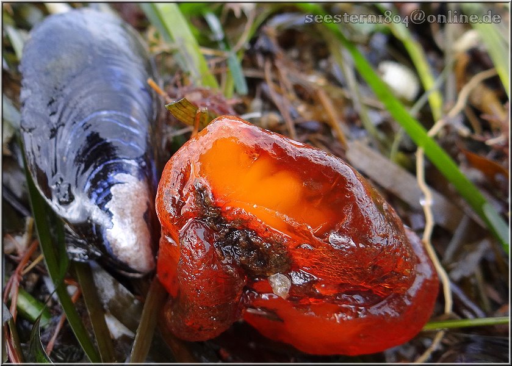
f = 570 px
The thin twig at column 429, row 230 width?
Answer: about 0.2 cm
